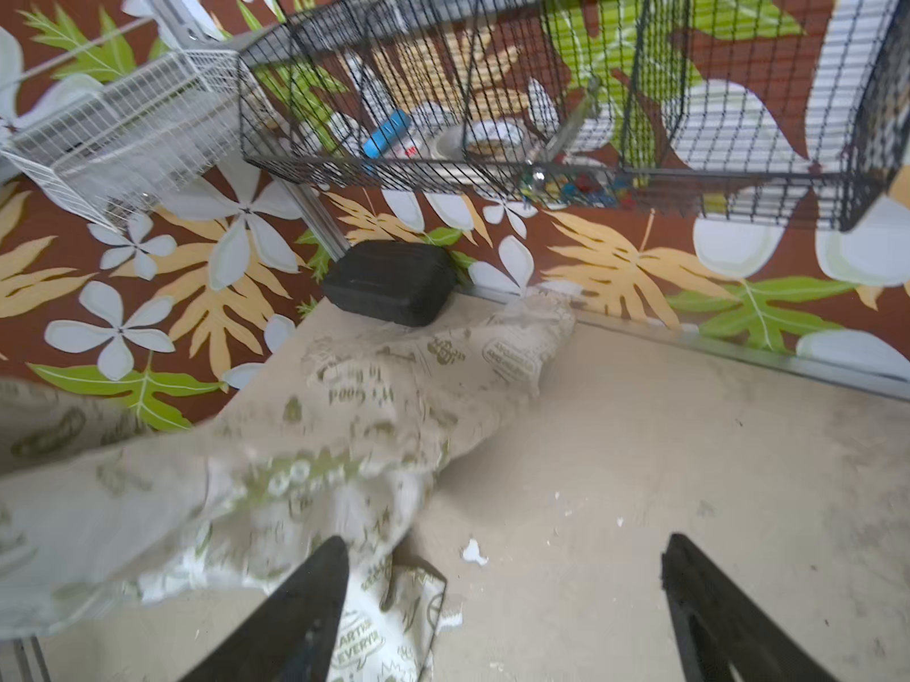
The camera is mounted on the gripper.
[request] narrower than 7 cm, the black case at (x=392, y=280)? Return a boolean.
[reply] False
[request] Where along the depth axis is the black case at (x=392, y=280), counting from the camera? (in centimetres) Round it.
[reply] 66 cm.
